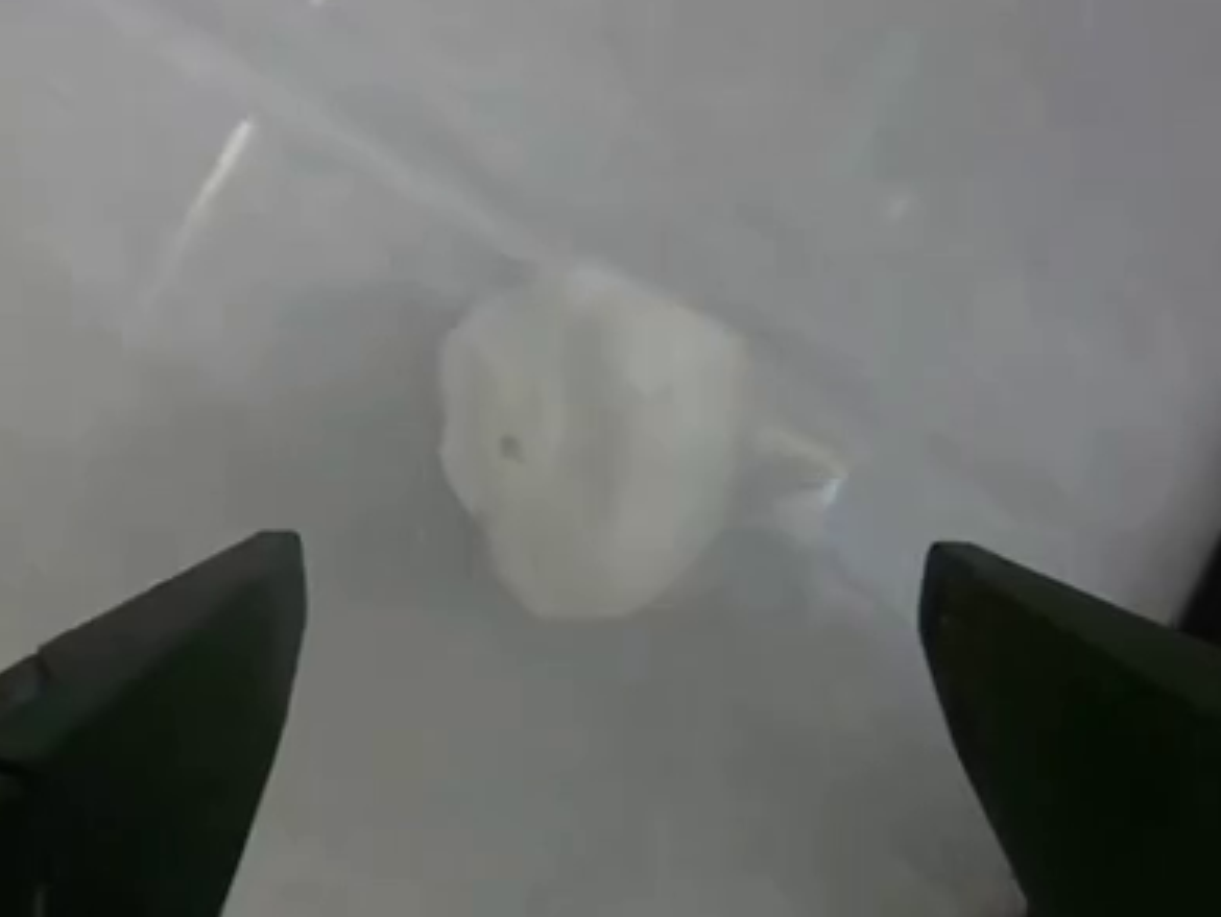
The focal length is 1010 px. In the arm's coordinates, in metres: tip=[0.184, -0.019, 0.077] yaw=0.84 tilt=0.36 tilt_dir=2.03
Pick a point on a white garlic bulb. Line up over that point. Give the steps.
White garlic bulb: pixel (593, 439)
Where the gripper would land: (523, 476)
Offset right in the image ≈ 0.013 m
Offset up in the image ≈ 0.008 m
Image right, in the arm's axes = (cos(yaw), sin(yaw)) = (cos(0.84), sin(0.84)) = (0.667, 0.745)
Image up, in the arm's axes = (-sin(yaw), cos(yaw)) = (-0.745, 0.667)
Move = offset right × image right + offset up × image up = 0.013 × (0.667, 0.745) + 0.008 × (-0.745, 0.667) = (0.003, 0.015) m
New position = tip + move = (0.184, -0.019) + (0.003, 0.015) = (0.187, -0.004) m
Length of the move = √(0.003² + 0.015²) = 0.015 m
Lined up before moving (within 0.02 m)? 0.015 < 0.02, so yes
